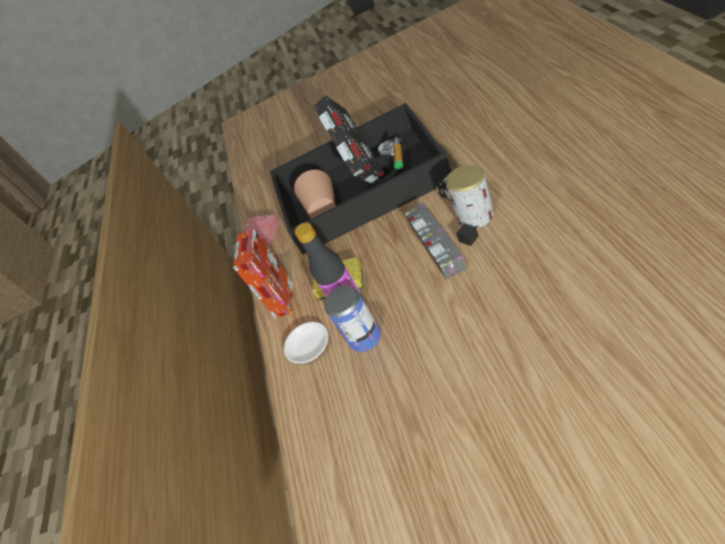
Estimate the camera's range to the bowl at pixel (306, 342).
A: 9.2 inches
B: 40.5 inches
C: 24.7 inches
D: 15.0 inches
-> B
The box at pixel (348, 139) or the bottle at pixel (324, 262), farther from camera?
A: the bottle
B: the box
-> B
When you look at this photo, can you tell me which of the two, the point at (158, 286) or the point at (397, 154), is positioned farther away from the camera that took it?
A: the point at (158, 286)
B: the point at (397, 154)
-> A
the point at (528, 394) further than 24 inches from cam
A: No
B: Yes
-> B
